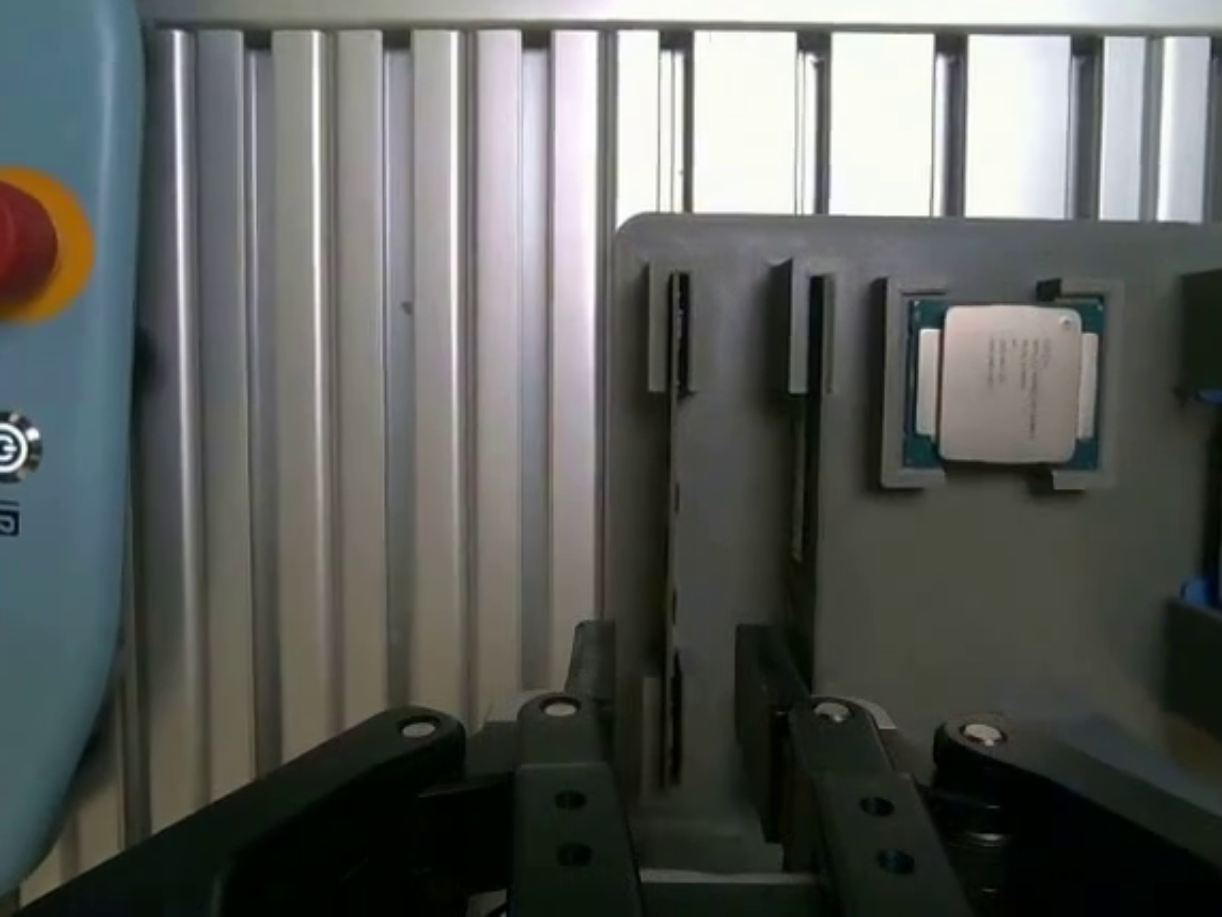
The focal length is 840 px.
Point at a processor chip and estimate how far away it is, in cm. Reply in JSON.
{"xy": [1013, 366], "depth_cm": 22.4}
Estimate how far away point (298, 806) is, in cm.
8.5
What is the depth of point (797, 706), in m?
0.114
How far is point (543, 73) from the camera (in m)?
0.245
